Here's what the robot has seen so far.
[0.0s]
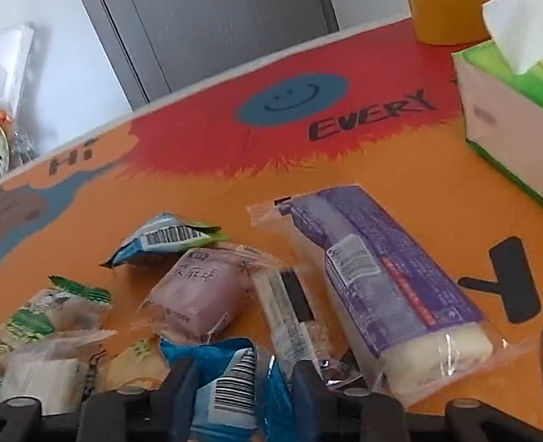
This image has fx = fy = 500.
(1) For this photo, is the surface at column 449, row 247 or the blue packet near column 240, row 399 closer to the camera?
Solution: the blue packet near column 240, row 399
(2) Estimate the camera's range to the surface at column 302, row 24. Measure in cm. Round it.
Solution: 186 cm
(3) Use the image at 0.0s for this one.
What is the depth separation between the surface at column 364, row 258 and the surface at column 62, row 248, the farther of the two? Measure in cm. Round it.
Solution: 14 cm
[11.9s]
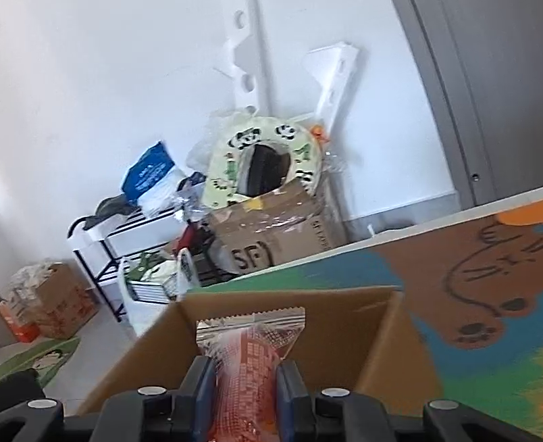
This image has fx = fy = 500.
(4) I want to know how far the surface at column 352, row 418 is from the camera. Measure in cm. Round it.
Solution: 9 cm
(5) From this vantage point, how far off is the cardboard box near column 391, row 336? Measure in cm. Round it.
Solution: 21 cm
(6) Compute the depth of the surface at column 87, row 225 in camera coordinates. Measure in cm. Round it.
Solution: 204 cm
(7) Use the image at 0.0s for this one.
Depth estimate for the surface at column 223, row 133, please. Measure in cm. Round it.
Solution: 39 cm
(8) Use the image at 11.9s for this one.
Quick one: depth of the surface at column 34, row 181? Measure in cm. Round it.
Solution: 226 cm
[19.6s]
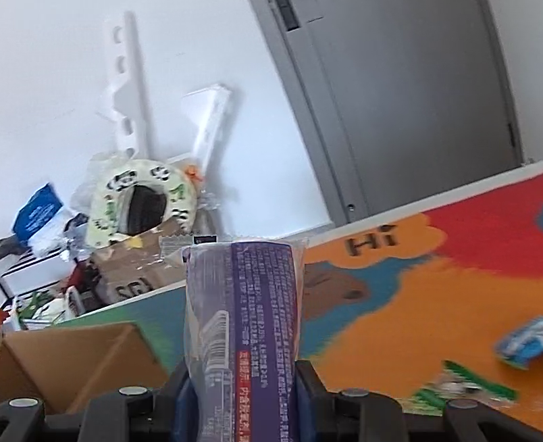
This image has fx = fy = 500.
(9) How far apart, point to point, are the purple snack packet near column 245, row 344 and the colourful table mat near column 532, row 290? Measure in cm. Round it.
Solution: 31 cm
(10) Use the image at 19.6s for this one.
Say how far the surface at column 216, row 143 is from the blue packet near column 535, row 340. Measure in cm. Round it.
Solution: 173 cm
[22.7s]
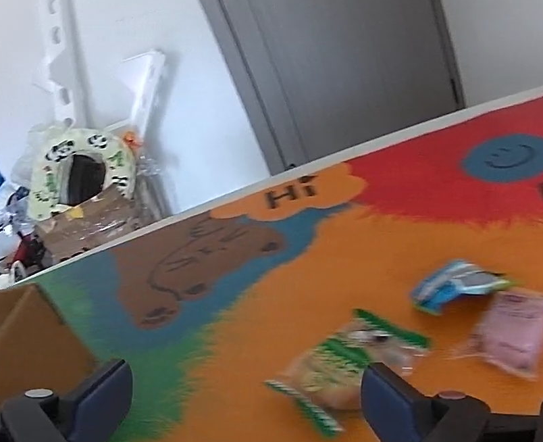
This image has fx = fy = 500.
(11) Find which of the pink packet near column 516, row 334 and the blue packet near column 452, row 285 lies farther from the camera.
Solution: the blue packet
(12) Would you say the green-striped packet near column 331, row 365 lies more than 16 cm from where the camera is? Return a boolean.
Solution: true
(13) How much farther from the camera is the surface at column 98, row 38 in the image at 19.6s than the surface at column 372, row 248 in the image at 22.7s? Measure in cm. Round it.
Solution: 138 cm
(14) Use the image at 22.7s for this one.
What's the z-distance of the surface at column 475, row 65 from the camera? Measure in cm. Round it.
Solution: 169 cm
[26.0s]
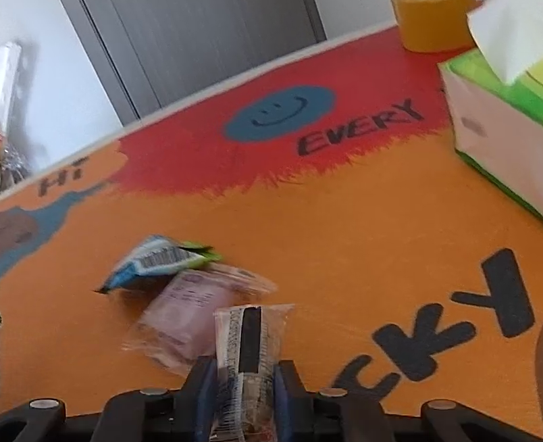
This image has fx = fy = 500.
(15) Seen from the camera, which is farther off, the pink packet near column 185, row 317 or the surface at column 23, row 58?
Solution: the surface at column 23, row 58
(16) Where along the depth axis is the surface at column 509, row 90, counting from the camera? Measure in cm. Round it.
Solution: 20 cm
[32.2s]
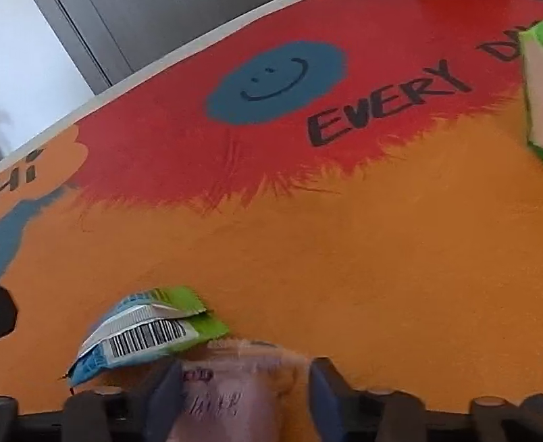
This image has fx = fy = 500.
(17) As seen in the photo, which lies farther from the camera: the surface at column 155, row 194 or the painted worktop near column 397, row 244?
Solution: the surface at column 155, row 194
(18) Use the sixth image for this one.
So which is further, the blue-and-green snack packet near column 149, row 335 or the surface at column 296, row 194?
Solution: the surface at column 296, row 194
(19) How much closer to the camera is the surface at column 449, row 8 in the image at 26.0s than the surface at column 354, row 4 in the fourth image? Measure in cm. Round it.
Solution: 136 cm
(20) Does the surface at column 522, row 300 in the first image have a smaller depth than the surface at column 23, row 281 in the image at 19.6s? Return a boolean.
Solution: true
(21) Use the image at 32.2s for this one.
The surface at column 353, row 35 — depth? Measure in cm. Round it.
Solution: 32 cm
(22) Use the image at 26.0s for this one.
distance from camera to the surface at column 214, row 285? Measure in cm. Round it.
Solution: 22 cm
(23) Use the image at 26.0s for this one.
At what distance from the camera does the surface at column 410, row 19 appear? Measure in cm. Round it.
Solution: 41 cm
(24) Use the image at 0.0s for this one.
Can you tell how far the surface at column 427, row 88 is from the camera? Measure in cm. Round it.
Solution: 35 cm
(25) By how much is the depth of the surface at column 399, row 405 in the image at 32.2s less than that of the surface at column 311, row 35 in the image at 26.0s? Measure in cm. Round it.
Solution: 181 cm
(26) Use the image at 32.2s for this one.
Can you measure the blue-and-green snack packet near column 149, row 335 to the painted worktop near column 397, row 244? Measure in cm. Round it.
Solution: 10 cm
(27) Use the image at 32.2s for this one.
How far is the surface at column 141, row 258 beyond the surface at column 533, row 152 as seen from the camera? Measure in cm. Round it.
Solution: 4 cm
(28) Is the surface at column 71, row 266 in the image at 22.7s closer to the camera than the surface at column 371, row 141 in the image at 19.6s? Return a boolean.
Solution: true
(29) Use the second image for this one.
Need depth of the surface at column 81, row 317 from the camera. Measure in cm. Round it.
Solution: 239 cm
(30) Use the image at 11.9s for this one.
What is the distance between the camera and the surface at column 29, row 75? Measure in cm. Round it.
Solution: 201 cm
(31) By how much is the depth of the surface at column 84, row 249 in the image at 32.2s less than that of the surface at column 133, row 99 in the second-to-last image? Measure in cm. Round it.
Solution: 155 cm
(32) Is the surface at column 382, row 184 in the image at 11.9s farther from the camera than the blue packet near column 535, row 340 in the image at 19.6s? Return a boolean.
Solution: true
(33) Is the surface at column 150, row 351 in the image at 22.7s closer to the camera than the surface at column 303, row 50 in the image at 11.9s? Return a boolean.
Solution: true
